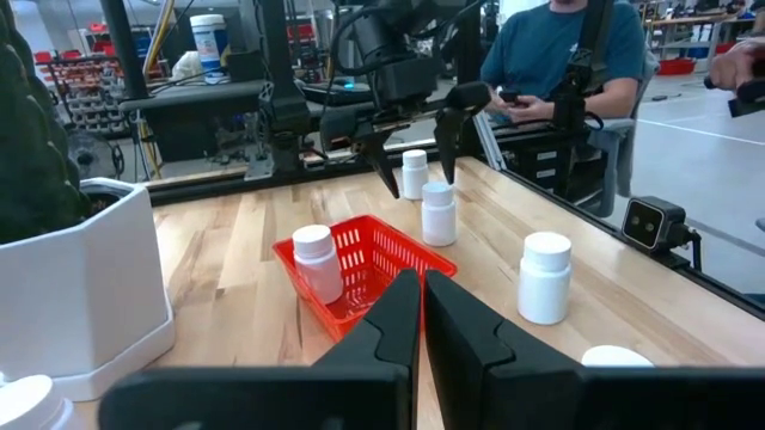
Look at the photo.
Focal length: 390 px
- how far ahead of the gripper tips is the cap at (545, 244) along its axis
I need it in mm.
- 200 millimetres
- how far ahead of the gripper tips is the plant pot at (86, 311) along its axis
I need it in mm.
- 141 millimetres
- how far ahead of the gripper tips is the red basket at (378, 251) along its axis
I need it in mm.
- 279 millimetres
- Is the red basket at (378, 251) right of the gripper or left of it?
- Left
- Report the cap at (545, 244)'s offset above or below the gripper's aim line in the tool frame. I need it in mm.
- Down: 75 millimetres
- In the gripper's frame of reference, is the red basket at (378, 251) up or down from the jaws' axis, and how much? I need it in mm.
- Down: 118 millimetres
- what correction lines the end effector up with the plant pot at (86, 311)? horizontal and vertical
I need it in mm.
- Left: 228 millimetres / down: 103 millimetres
